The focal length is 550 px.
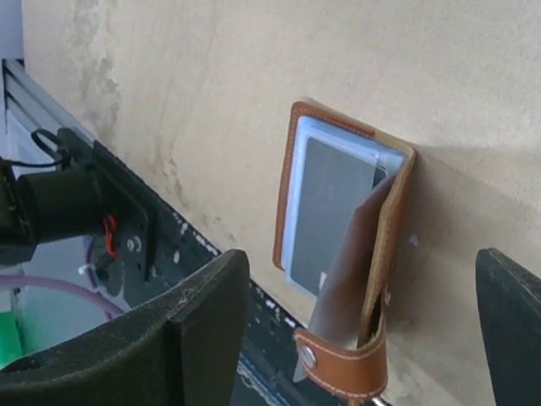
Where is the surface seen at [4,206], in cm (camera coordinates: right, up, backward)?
(-20.0, -0.2, -46.0)

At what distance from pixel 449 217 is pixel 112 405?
0.194 metres

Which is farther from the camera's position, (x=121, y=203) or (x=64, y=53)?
(x=64, y=53)

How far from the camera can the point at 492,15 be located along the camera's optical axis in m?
0.205

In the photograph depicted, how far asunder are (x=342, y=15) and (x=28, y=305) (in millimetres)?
750

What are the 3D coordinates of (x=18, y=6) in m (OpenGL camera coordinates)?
(-0.294, 0.234, -0.709)

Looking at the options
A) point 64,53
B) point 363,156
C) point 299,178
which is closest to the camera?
point 363,156

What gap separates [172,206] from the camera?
0.456 meters

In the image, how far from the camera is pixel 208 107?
38.5 centimetres

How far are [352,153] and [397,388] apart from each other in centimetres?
12.9

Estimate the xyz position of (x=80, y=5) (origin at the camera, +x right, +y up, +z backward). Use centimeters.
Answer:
(-16.9, 17.9, -53.1)

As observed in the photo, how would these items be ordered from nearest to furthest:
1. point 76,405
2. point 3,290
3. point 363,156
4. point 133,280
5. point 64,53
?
point 76,405 < point 363,156 < point 133,280 < point 64,53 < point 3,290

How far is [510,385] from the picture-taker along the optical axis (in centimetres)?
10.8

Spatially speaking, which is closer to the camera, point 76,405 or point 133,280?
point 76,405

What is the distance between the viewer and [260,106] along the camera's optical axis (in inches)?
13.33

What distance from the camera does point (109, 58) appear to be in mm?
502

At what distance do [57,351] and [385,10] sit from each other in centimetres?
21.3

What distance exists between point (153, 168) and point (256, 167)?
0.146 meters

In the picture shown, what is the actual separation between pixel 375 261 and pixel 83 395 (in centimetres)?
17.3

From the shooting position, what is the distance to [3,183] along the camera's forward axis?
473 mm

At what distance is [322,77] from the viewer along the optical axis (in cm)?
28.9

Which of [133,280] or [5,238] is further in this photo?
[133,280]

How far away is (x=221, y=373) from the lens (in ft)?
0.402
